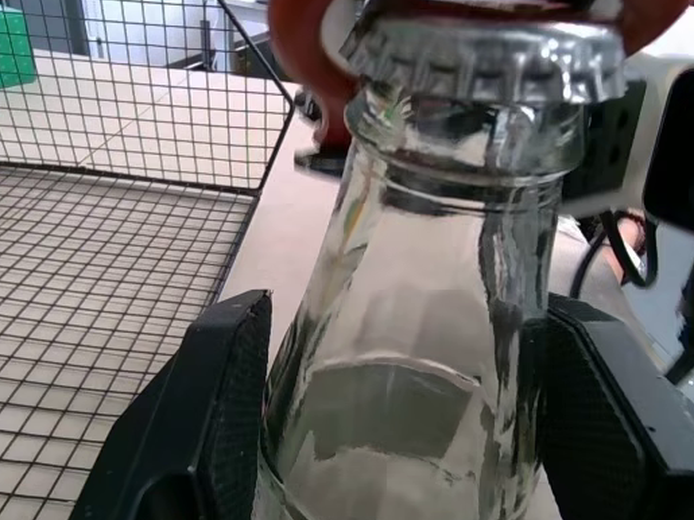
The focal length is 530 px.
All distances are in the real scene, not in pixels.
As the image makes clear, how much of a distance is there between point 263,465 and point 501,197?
59mm

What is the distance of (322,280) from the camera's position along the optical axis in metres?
0.09

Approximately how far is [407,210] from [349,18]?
0.091 feet

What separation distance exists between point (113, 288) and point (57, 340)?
47 mm

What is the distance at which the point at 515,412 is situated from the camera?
0.08 m

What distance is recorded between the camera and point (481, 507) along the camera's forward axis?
0.271 feet

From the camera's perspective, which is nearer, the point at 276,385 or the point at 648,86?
the point at 276,385

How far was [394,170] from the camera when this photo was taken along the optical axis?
2.97 inches

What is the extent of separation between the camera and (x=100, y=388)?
0.23m

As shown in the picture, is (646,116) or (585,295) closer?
(646,116)

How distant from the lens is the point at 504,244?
76 mm

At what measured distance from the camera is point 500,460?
0.268 feet

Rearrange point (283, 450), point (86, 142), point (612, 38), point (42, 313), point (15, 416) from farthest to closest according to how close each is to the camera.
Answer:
point (86, 142), point (42, 313), point (15, 416), point (283, 450), point (612, 38)

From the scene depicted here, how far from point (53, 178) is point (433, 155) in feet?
1.34

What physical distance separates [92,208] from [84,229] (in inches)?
1.20

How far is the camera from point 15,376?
23.4 centimetres

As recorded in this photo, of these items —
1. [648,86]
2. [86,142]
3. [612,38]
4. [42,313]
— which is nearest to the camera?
[612,38]

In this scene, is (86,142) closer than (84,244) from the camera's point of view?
No

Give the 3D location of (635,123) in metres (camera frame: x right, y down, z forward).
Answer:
(0.084, -0.040, 0.155)

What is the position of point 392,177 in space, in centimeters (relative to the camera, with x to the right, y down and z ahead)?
(0.7, -1.2, 7.6)

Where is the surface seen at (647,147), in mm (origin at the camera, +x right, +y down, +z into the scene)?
(85, -32, 151)

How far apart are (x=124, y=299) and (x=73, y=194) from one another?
5.52 inches

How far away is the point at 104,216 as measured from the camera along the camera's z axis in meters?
0.36
